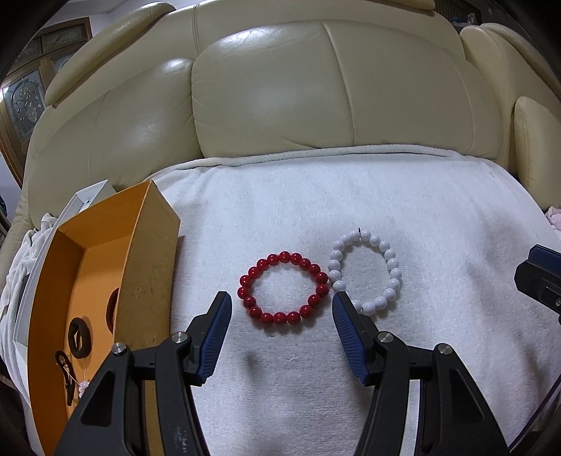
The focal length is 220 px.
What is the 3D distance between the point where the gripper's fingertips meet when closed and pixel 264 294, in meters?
0.031

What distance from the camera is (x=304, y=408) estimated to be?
0.105 metres

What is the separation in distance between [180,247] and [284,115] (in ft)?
0.734

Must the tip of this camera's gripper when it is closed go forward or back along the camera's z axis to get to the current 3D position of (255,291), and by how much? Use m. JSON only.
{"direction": "forward", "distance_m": 0.031}

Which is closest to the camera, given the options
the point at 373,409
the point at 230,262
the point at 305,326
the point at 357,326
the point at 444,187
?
the point at 373,409

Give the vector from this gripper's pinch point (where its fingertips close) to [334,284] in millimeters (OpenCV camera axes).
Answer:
(39, -4, 17)

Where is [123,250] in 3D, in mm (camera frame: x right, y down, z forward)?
(-184, 11, 205)

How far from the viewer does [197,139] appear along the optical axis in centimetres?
32.7

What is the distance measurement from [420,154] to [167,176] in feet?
1.329

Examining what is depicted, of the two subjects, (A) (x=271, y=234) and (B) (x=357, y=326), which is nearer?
(B) (x=357, y=326)

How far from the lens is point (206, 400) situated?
0.114 metres

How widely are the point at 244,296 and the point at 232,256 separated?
4.6 centimetres

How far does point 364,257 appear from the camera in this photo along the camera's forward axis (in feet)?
0.542

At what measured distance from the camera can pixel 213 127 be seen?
30.1 centimetres

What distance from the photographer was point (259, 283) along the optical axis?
165 millimetres

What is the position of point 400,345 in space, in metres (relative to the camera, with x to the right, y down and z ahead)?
(0.047, 0.041, 0.068)

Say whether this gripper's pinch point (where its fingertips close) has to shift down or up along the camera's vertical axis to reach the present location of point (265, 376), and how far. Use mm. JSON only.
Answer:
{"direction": "down", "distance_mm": 54}

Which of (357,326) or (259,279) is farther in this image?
(259,279)

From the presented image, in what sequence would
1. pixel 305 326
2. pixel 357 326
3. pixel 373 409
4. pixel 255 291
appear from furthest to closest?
pixel 255 291, pixel 305 326, pixel 357 326, pixel 373 409

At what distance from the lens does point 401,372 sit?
0.054m

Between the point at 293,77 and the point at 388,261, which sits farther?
the point at 293,77

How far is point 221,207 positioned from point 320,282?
0.475 ft

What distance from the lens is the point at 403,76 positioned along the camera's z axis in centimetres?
22.1

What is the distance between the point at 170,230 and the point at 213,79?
274 millimetres

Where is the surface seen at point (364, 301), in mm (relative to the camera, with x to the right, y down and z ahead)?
(60, 43, 141)

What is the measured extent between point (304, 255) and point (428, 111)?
0.317 metres

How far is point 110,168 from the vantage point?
298mm
